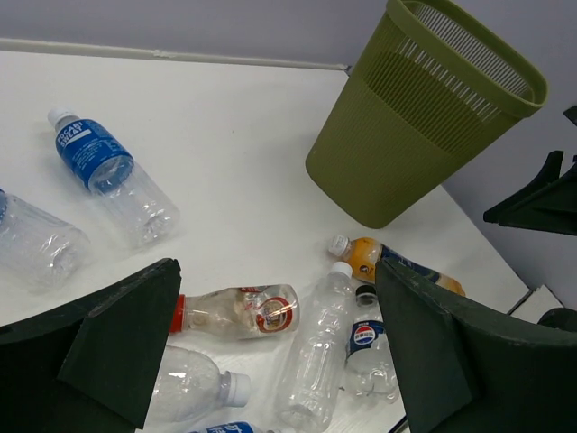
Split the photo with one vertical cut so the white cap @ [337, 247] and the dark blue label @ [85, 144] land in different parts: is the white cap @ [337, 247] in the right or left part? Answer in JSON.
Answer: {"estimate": "right"}
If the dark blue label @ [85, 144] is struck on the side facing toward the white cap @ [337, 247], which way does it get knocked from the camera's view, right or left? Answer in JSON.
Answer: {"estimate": "left"}
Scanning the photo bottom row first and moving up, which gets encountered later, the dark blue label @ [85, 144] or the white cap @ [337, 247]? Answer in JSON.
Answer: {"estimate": "the dark blue label"}
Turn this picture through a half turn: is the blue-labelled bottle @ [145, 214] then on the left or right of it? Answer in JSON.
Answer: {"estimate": "right"}
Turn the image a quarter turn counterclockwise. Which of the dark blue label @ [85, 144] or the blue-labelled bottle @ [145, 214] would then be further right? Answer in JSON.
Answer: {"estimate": "the blue-labelled bottle"}
